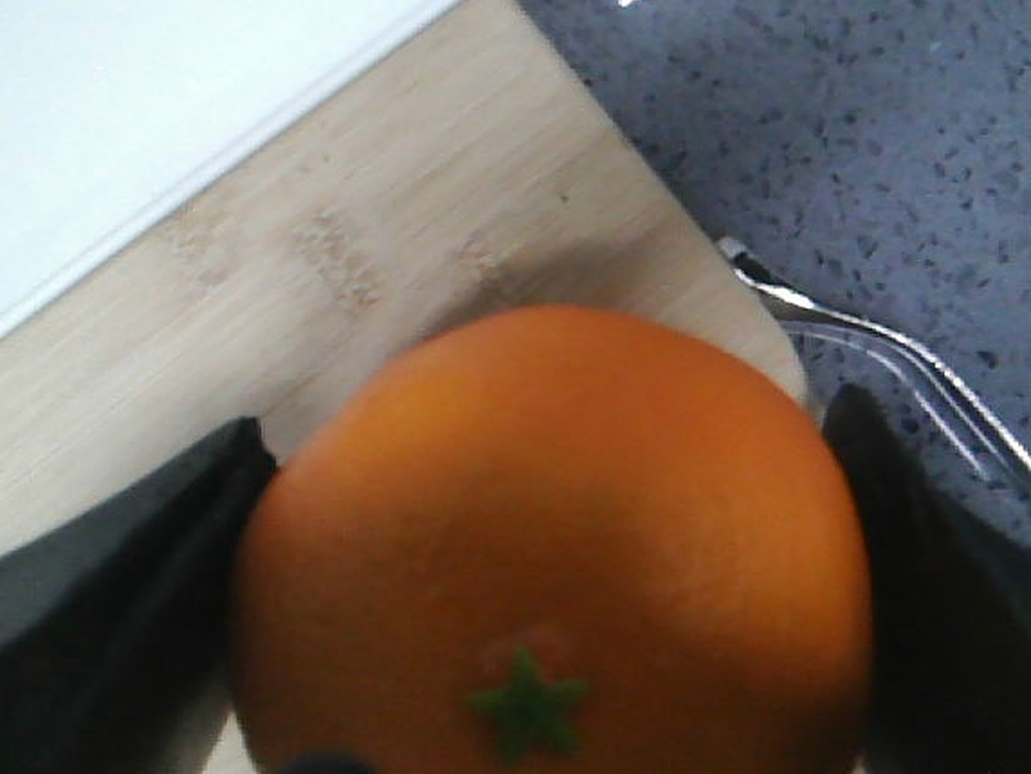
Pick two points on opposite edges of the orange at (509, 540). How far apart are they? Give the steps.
Actual size ≈ 6.4 cm
Edges: (244, 540), (860, 540)
Apparent size = 860 − 244 = 616 px
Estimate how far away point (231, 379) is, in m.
0.155
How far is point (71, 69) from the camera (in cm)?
17.6
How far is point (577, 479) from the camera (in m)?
0.082
